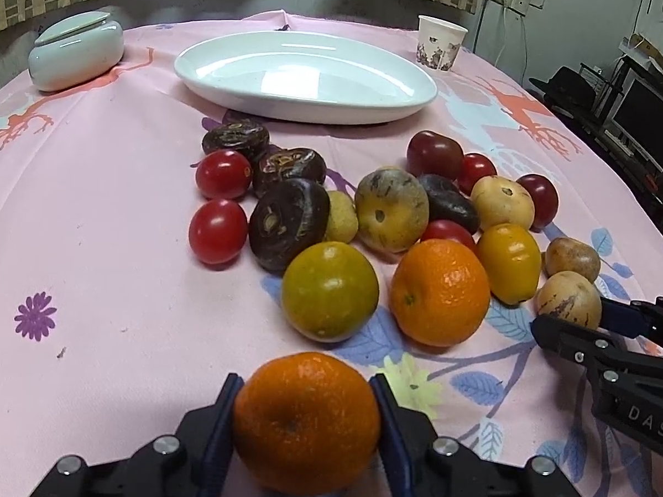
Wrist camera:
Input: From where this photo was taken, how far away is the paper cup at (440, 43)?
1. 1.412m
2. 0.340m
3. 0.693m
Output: 2.
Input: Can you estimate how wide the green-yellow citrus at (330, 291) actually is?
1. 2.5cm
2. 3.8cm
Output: 2.
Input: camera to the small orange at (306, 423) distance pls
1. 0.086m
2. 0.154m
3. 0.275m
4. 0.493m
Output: 1.
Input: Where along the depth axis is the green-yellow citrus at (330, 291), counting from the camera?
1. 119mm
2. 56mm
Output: 1.
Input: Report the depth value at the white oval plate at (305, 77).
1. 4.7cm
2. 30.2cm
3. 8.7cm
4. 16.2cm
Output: 2.
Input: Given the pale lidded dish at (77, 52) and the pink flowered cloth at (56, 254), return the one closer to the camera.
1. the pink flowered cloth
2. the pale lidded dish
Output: 1.
